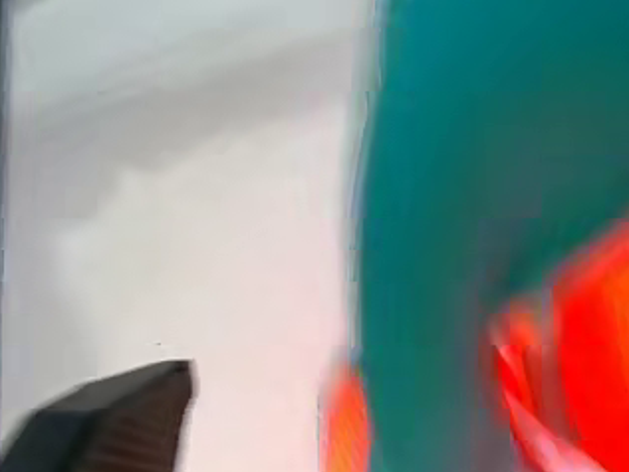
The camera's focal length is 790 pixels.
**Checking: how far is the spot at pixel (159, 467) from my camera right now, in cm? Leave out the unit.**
9.1

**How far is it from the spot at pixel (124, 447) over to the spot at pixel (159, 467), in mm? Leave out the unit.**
13

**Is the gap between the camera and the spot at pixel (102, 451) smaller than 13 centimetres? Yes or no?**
Yes

